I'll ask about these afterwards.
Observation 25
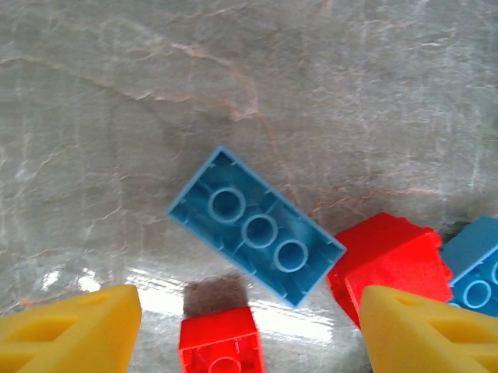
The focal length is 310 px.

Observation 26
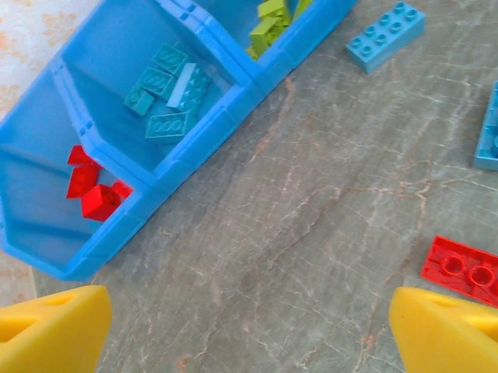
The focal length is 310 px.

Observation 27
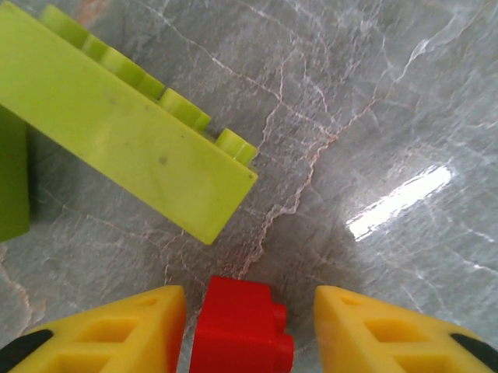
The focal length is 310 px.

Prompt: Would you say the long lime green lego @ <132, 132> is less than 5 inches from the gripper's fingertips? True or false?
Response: True.

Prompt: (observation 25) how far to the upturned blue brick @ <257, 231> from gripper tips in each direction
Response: 0.1 inches right, then 0.2 inches up, then 1.2 inches forward.

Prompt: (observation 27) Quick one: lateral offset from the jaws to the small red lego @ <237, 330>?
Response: 0.1 inches left.

